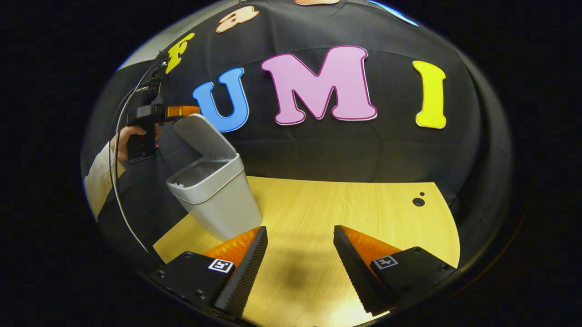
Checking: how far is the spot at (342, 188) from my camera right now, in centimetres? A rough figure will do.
The camera is 62 centimetres from the spot at (342, 188).

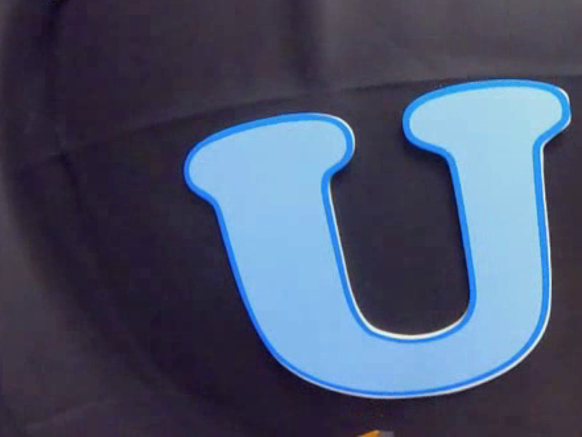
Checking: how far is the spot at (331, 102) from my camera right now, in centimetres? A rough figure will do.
The camera is 34 centimetres from the spot at (331, 102).

